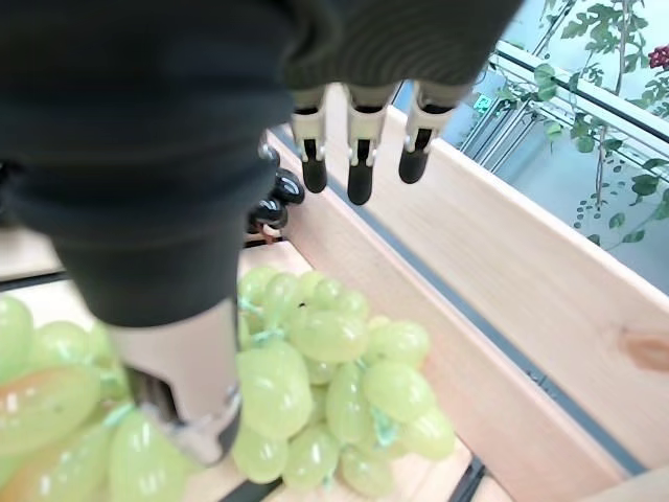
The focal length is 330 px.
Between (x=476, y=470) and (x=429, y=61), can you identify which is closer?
(x=429, y=61)

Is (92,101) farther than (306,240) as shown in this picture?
No

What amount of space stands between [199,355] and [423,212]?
179 millimetres

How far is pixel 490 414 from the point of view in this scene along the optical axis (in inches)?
7.62

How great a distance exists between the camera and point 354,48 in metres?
0.06

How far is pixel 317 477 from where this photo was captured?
13.4 centimetres

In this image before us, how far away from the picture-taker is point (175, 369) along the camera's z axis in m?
0.06

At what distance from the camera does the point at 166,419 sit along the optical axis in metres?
0.07

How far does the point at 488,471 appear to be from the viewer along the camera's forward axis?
0.664ft

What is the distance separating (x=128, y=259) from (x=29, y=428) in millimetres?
76

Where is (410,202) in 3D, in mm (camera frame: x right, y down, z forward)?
(59, -42, 213)

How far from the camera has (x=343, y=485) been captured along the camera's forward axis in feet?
0.50

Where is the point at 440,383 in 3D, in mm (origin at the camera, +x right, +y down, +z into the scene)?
(79, 75, 215)

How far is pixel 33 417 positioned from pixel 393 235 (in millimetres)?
198

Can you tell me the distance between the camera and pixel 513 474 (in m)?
0.19

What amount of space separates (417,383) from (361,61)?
10.0 centimetres

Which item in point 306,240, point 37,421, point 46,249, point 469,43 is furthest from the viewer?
point 306,240

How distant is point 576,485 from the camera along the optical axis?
168mm

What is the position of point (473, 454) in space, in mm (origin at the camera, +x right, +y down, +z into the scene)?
(96, 117, 207)

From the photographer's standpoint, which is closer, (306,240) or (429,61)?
(429,61)

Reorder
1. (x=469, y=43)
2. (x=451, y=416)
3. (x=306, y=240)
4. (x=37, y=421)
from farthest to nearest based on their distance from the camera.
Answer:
(x=306, y=240) > (x=451, y=416) > (x=37, y=421) > (x=469, y=43)

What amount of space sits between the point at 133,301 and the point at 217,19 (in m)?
0.04
